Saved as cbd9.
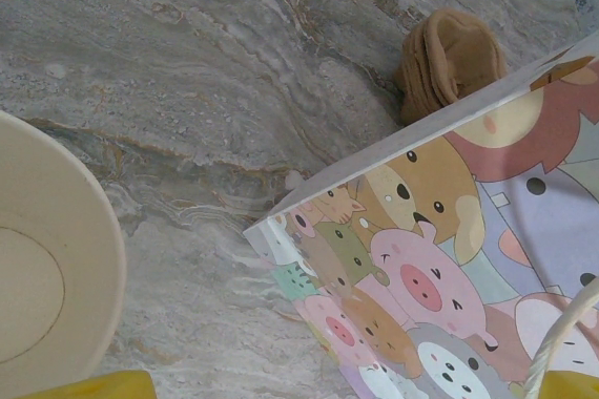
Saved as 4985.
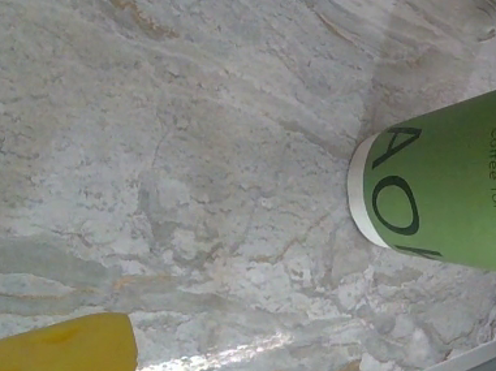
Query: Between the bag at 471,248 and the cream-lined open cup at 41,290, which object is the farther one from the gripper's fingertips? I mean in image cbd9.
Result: the cream-lined open cup
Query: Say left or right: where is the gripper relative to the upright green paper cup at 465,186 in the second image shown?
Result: left
